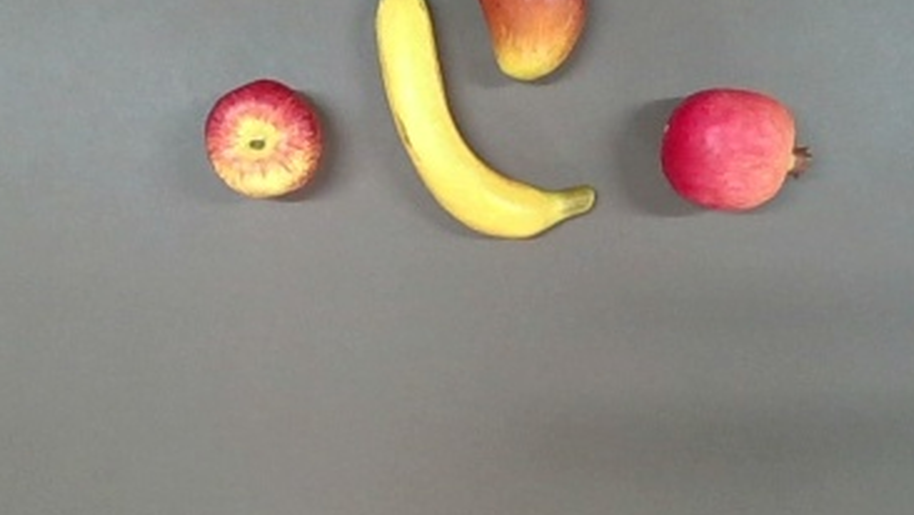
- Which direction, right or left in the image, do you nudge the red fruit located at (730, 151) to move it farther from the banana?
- right
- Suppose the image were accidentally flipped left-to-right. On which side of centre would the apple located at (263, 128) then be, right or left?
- right
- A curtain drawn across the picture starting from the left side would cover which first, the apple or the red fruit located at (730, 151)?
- the apple
